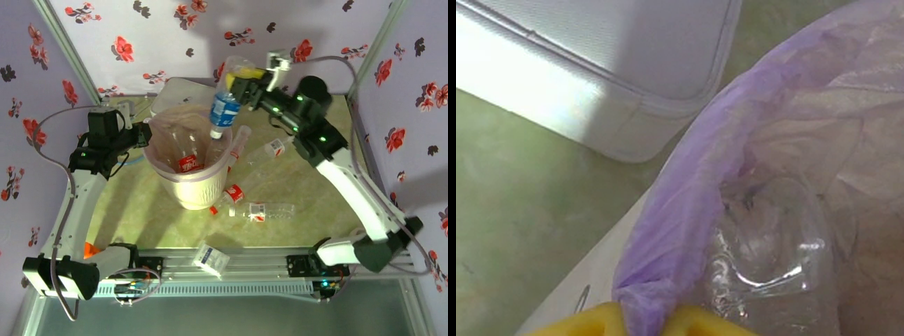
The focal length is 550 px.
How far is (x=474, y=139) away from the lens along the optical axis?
39.1 centimetres

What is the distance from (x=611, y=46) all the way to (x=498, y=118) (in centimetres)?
11.0

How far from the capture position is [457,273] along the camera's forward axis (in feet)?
1.16

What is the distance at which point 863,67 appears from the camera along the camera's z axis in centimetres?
16.9

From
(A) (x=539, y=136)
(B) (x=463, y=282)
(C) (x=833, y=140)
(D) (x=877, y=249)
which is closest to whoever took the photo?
(C) (x=833, y=140)

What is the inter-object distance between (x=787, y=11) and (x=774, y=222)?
457 mm

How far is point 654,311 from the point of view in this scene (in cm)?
8.3

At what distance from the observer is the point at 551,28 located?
0.35 metres

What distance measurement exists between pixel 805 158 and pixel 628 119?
200mm

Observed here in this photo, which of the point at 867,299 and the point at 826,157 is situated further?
the point at 867,299

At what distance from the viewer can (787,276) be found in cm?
21.2

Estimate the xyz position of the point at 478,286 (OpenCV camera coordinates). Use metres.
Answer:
(-0.133, 0.078, 0.357)

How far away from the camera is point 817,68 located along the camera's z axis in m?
0.15

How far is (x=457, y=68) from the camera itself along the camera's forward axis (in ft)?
1.23

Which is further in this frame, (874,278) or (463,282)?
(463,282)

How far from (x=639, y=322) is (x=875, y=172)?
0.513 ft

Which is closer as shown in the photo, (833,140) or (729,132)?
(729,132)

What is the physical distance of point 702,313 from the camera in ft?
0.29

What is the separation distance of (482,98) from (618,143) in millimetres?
109

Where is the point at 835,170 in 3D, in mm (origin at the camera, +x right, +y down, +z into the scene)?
(58, 0, 210)

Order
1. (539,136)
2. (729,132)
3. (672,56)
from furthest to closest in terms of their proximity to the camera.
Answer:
1. (539,136)
2. (672,56)
3. (729,132)

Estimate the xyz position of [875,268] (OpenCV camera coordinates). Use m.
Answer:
(0.083, 0.043, 0.245)
